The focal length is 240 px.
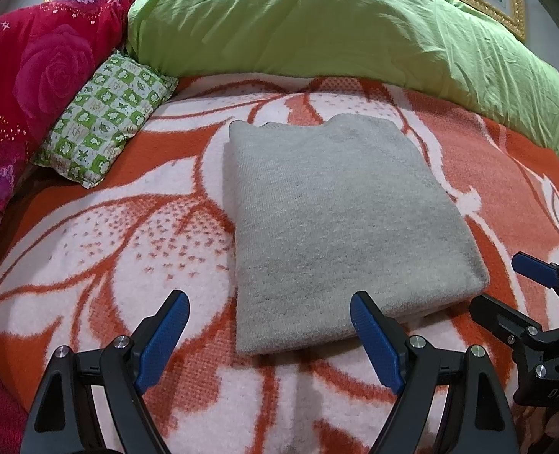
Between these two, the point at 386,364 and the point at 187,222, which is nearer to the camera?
the point at 386,364

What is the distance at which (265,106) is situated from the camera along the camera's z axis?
407 millimetres

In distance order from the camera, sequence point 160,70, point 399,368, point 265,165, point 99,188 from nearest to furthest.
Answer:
point 399,368 < point 265,165 < point 99,188 < point 160,70

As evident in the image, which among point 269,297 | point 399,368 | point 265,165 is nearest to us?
point 399,368

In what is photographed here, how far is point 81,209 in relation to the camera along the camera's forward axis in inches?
10.71

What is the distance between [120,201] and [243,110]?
0.27 metres

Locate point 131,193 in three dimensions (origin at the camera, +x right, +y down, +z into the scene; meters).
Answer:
(-0.217, -0.050, 0.294)

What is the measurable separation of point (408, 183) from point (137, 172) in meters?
0.39

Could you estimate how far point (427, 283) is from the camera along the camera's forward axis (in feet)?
0.51

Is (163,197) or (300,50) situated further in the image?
(300,50)

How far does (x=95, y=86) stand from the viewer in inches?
12.30

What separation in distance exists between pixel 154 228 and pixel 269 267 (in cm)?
16.3

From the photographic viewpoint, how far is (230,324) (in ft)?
0.57

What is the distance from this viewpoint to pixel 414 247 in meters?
0.18

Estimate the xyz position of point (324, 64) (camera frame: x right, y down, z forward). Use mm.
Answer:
(102, -352, 416)

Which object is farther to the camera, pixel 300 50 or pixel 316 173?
pixel 300 50

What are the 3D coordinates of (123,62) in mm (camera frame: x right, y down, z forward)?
(-359, -387, 354)

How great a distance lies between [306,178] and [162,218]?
0.18 meters

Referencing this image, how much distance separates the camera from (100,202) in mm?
282

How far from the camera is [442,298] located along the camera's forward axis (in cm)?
15.0

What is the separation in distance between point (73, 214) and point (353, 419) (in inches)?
16.98

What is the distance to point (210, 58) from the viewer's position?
418mm

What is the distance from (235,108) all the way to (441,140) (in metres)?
0.41
